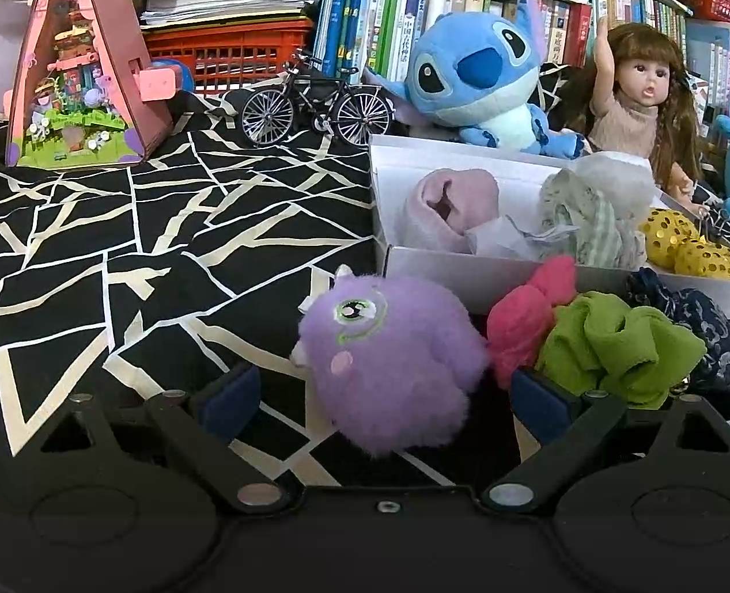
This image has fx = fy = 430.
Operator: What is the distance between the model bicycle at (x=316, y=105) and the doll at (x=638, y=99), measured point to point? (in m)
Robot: 0.382 m
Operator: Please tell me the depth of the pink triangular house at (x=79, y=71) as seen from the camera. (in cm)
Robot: 31.4 cm
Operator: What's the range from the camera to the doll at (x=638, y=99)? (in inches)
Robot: 15.4 in
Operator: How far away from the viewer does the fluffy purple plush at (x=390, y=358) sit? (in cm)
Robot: 13.7 cm
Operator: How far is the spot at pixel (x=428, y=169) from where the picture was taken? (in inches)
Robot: 15.2 in
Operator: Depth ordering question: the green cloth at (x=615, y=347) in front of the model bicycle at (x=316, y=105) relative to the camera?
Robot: Yes
